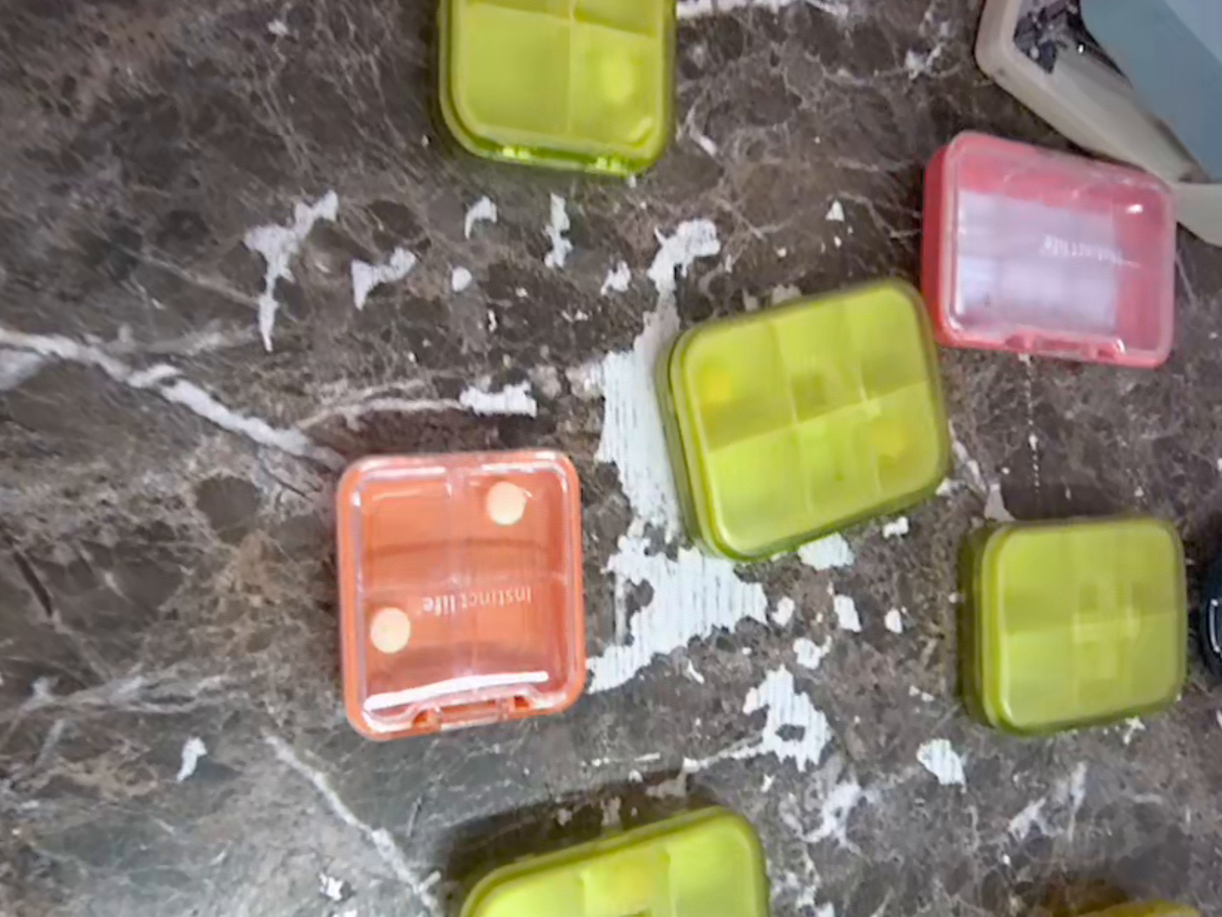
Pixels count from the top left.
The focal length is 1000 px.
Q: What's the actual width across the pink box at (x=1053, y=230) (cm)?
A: 6.7 cm
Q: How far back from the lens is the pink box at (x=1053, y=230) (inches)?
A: 13.8 in
